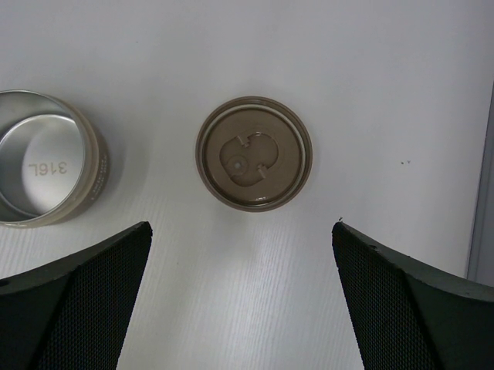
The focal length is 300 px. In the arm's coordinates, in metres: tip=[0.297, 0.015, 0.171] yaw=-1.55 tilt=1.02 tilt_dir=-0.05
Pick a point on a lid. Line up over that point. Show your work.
Lid: pixel (253, 153)
Going straight down, the gripper lands at: (224, 230)
Error right in the picture ≈ 0.028 m
Error up in the picture ≈ 0.077 m
Picture right, in the arm's axes = (cos(yaw), sin(yaw)) = (cos(-1.55), sin(-1.55)) = (0.021, -1.000)
Picture up, in the arm's axes = (-sin(yaw), cos(yaw)) = (1.000, 0.021)
Move = error right × picture right + error up × picture up = 0.028 × (0.021, -1.000) + 0.077 × (1.000, 0.021) = (0.078, -0.026) m
New position = tip + move = (0.297, 0.015) + (0.078, -0.026) = (0.375, -0.011) m
Length of the move = √(0.078² + (-0.026)²) = 0.082 m
Lined up to begin with (within 0.02 m)? 0.082 ≥ 0.02, so no
